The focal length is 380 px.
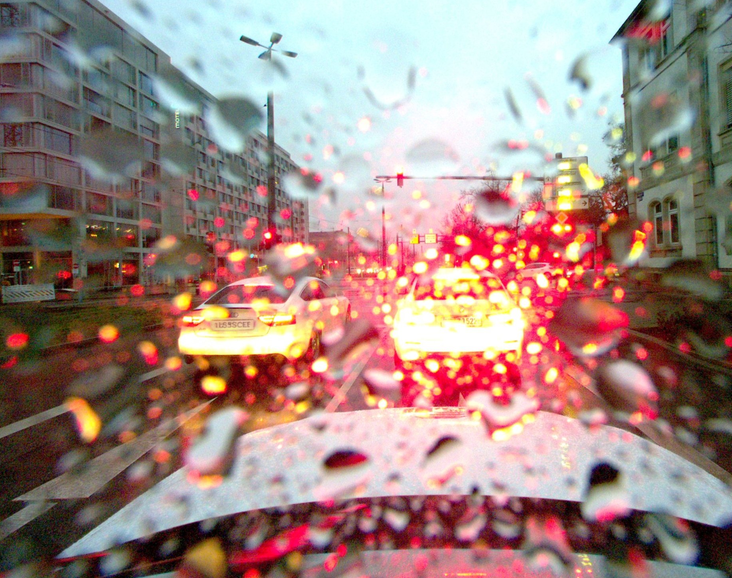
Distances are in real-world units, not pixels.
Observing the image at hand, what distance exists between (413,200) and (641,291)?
54691 millimetres

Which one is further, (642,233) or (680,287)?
(642,233)

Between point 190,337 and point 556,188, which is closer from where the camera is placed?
point 190,337

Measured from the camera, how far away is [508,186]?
15.7 metres

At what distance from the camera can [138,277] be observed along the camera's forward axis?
58630 mm

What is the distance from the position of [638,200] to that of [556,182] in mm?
4595

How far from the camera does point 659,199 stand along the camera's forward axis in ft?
45.8

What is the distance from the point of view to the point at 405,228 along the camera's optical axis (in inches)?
2694

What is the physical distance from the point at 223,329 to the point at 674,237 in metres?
16.6

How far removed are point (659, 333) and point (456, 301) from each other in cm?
512

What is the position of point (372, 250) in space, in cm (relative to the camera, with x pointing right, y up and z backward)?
(108, 445, -4521)

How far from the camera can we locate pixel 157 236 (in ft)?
213

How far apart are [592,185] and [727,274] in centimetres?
565

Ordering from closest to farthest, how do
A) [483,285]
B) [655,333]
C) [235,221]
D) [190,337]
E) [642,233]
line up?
[483,285]
[190,337]
[655,333]
[642,233]
[235,221]

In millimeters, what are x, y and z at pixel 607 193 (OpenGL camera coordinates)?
(9827, 3804, -14041)

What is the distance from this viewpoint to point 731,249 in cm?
1062

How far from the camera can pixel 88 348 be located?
8.94 m

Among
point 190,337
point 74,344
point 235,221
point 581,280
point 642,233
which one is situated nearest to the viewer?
point 190,337

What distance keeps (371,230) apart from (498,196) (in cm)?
3376

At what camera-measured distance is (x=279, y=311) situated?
561 centimetres

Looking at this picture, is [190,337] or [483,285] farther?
[190,337]

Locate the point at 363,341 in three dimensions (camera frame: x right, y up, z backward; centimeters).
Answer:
(1, -64, -495)

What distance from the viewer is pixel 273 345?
5528mm
